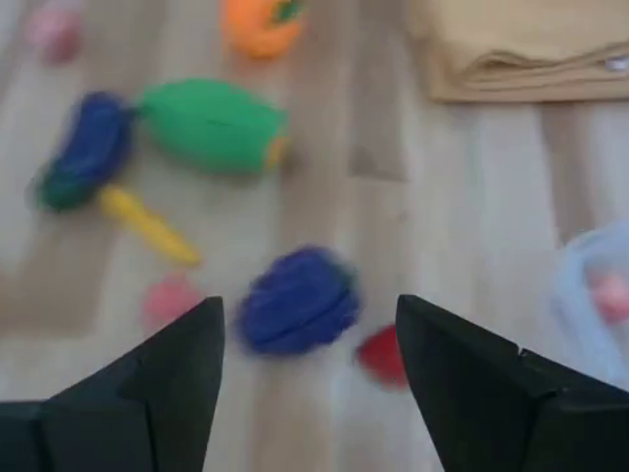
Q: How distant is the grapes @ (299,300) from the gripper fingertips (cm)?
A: 8.4 cm in a straight line.
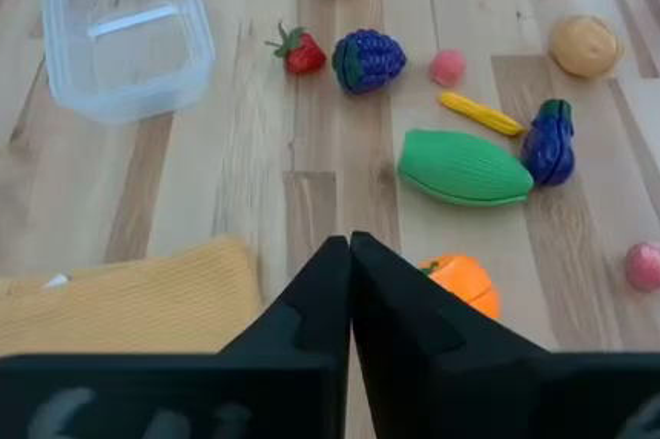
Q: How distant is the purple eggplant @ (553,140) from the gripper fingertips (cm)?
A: 28.7 cm in a straight line.
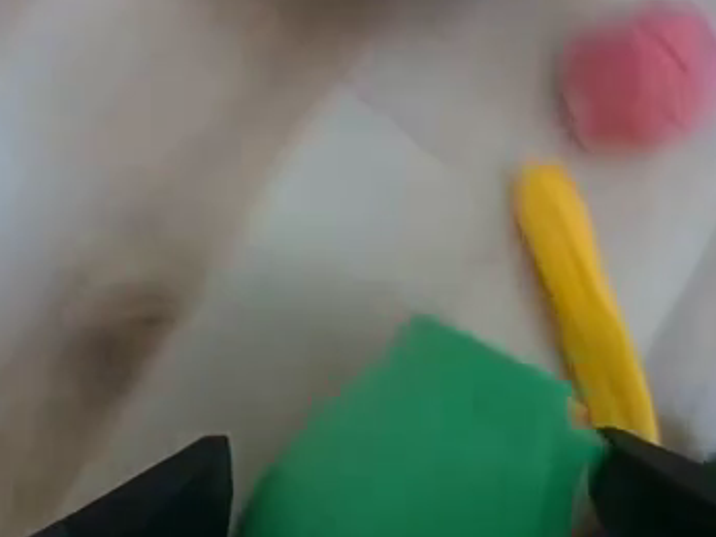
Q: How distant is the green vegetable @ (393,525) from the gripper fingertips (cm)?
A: 1.9 cm in a straight line.
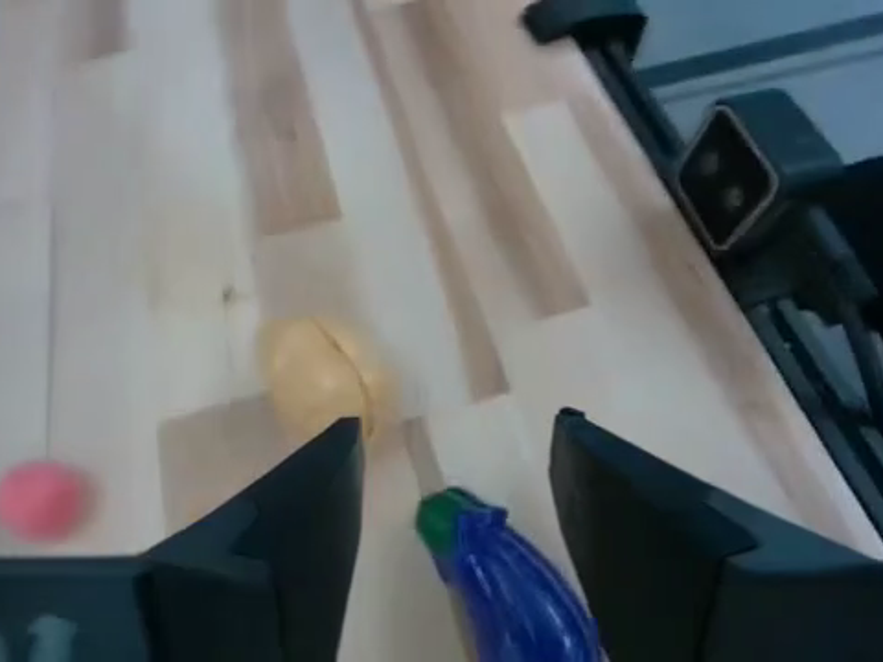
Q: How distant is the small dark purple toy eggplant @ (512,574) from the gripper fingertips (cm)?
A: 8.6 cm in a straight line.
